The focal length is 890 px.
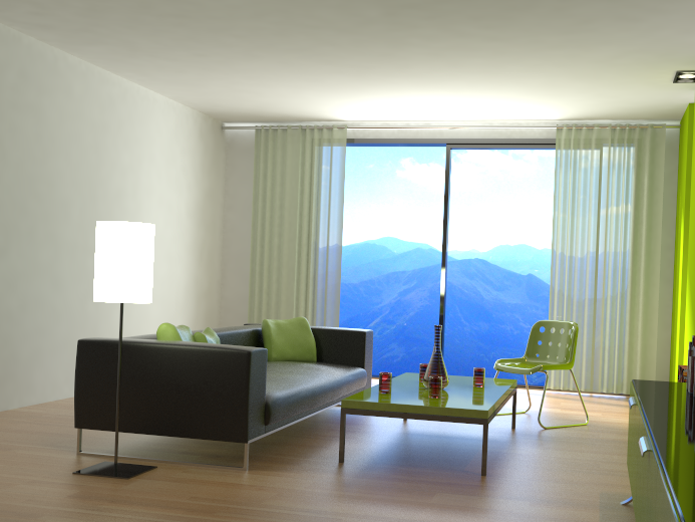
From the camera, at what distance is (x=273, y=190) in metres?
9.43

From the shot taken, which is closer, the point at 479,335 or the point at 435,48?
the point at 435,48

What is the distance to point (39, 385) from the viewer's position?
21.7 feet

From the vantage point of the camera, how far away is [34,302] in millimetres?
6544

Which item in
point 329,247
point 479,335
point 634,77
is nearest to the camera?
point 634,77

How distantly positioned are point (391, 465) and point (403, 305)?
10.4 m

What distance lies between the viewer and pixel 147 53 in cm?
676

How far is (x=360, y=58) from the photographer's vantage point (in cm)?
660

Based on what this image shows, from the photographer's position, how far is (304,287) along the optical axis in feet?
30.4

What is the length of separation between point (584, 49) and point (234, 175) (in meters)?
4.63

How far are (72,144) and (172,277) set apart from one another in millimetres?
2001

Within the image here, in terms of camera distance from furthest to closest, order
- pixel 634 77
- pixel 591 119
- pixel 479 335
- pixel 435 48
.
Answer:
pixel 479 335, pixel 591 119, pixel 634 77, pixel 435 48

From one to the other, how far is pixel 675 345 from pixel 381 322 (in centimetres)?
773

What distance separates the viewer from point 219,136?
952 cm

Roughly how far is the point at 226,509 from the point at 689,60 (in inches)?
178

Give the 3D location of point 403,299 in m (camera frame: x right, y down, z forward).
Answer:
(0.96, 0.66, 15.21)

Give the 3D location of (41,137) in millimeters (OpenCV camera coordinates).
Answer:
(-2221, -898, 6577)

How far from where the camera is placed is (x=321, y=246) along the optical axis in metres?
9.23

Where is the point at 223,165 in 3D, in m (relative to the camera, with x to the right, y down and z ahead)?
(-1.33, -1.03, 9.64)

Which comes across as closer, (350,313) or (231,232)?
(231,232)

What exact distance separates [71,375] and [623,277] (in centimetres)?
503

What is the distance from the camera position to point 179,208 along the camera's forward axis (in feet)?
28.5

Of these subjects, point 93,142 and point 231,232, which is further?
point 231,232
